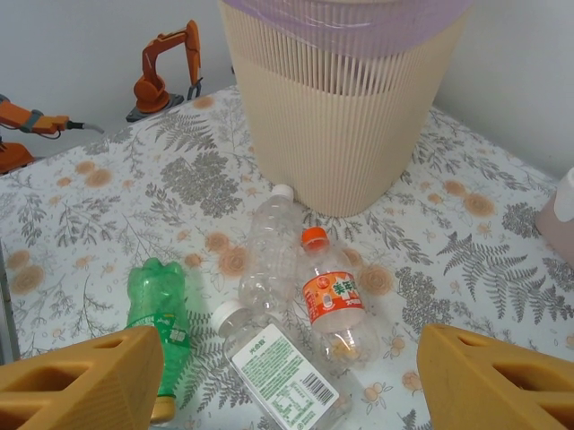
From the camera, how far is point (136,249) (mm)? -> 468 millimeters
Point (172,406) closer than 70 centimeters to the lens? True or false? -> true
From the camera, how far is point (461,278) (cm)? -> 42 centimeters
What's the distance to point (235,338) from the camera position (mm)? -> 345 millimeters
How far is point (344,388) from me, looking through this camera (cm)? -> 35 centimeters
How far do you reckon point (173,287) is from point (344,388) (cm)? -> 21 centimeters
